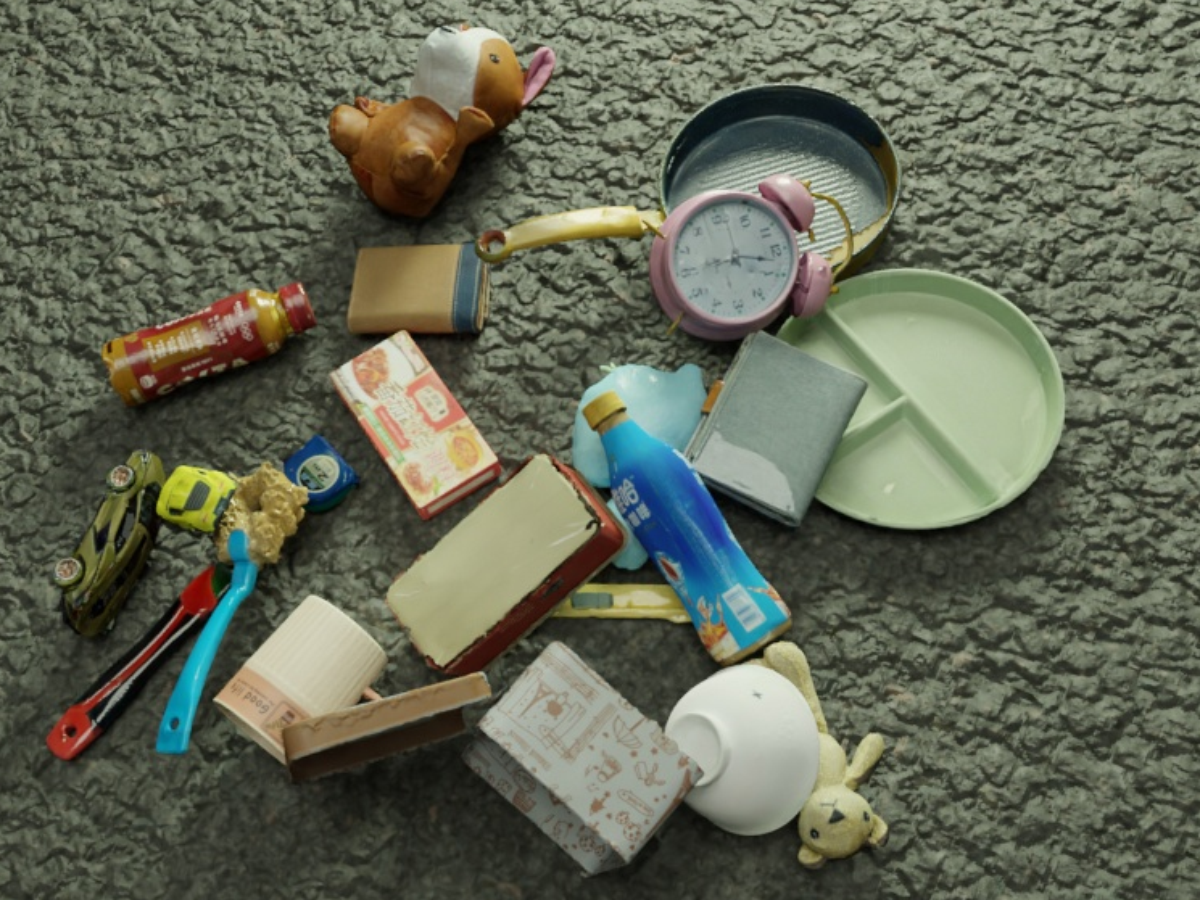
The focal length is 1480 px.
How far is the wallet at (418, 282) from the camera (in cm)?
124.6
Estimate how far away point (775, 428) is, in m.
1.10
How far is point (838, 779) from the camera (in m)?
1.00
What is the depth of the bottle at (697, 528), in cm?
108.2
